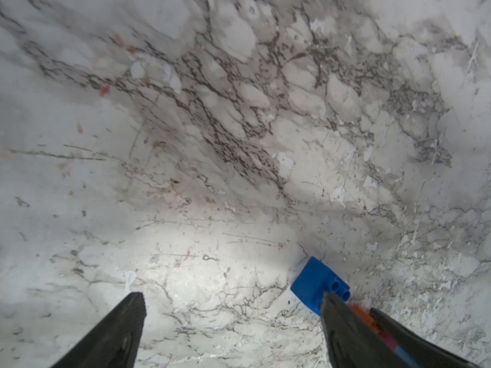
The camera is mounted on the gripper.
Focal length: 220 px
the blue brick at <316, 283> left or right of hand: right
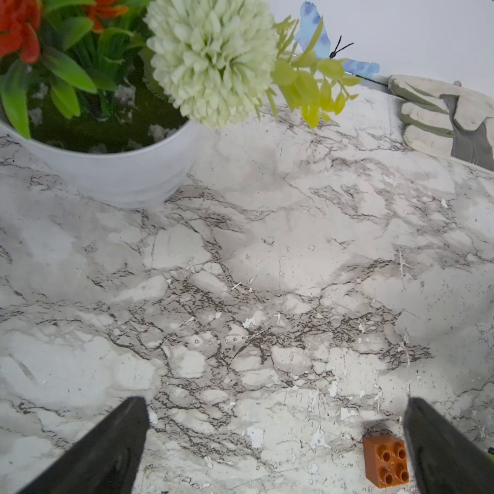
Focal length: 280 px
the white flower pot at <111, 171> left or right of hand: left
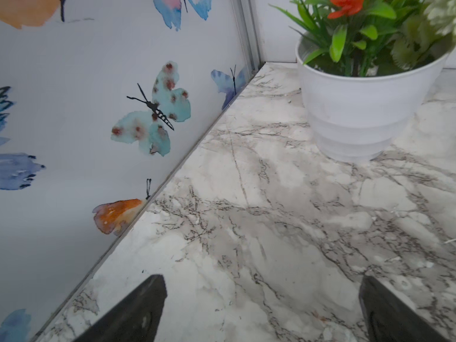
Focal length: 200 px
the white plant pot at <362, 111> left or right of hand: right
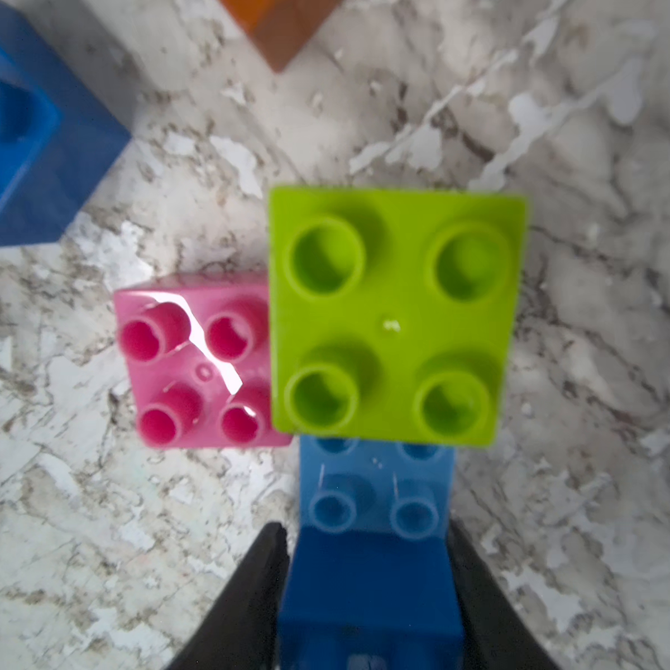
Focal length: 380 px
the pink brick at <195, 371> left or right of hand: left
